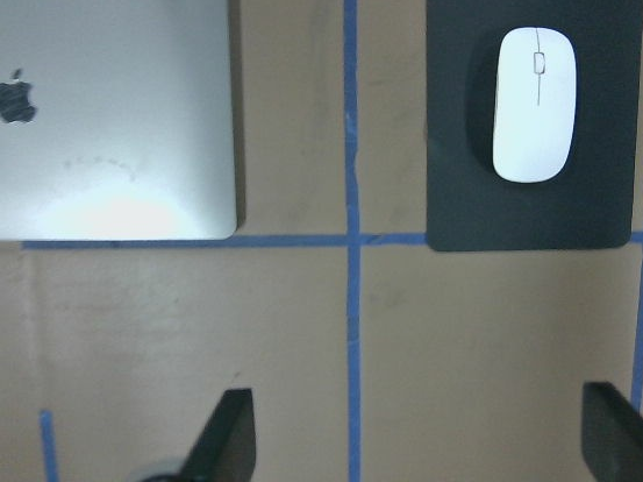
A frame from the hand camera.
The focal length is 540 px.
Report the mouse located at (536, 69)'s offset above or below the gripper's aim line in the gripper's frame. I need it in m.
0.127 meters up.

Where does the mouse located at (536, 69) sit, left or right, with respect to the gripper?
Right.

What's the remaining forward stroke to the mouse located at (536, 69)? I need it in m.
0.241 meters.

